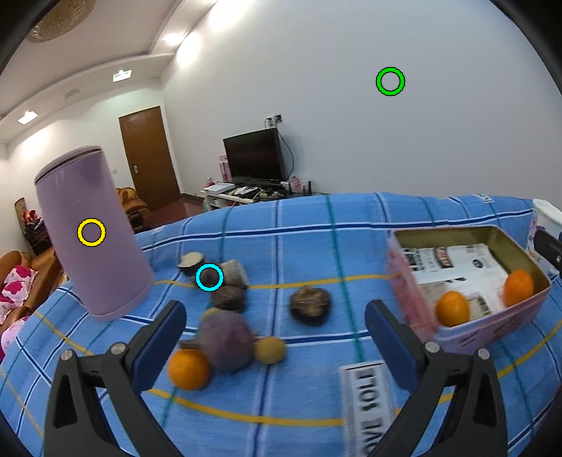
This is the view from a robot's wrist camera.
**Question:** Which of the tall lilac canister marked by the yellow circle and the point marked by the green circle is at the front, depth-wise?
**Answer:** the tall lilac canister marked by the yellow circle

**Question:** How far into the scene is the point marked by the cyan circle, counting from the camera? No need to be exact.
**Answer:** roughly 11 in

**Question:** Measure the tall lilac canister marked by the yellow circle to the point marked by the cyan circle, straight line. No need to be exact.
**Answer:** roughly 7 in

